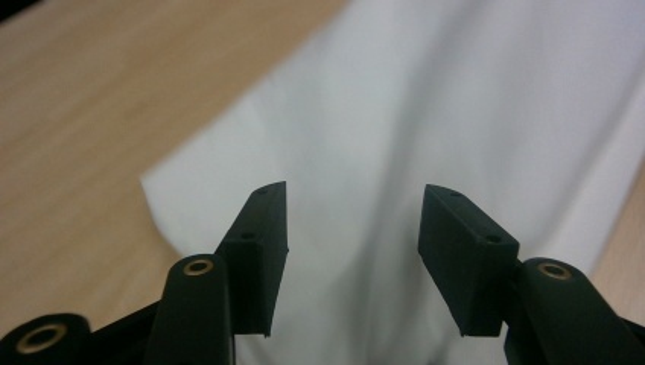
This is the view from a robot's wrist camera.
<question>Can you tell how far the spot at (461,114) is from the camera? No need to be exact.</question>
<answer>0.17 metres</answer>
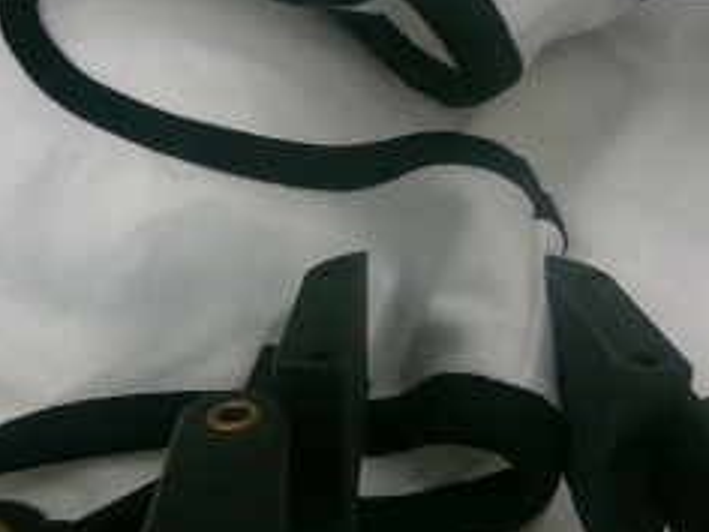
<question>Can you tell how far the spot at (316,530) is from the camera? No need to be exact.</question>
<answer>0.07 metres</answer>
